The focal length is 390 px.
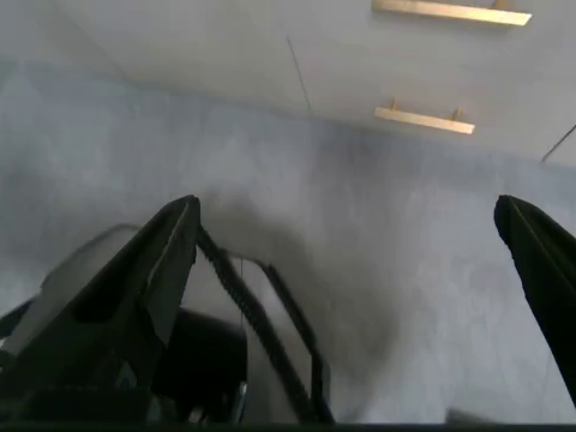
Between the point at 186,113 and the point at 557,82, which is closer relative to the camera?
the point at 557,82

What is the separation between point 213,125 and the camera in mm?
842

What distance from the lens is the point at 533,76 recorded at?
0.47 metres

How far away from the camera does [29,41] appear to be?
2.672 ft

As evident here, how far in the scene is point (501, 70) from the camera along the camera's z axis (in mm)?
475

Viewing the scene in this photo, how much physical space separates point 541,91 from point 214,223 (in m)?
0.60

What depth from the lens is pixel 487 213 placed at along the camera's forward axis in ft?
2.21

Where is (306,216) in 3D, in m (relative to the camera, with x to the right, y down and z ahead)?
(0.037, 0.001, 0.747)

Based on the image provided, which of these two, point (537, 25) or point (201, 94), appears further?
point (201, 94)

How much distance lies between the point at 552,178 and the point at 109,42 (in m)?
0.83

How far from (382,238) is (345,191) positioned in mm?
116

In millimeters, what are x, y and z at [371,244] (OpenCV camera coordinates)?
(152, 51, 702)

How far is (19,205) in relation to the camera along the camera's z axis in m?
0.95

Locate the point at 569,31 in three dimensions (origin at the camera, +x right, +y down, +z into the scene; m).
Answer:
(0.295, -0.194, 0.385)

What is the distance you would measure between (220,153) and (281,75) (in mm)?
239

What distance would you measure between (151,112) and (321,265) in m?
0.50

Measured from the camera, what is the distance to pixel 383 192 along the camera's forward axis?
726 mm

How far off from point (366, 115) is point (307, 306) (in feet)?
1.22

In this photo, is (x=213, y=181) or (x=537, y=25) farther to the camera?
(x=213, y=181)

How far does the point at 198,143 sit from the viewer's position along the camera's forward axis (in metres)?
0.84

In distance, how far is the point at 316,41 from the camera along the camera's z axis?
0.54 m
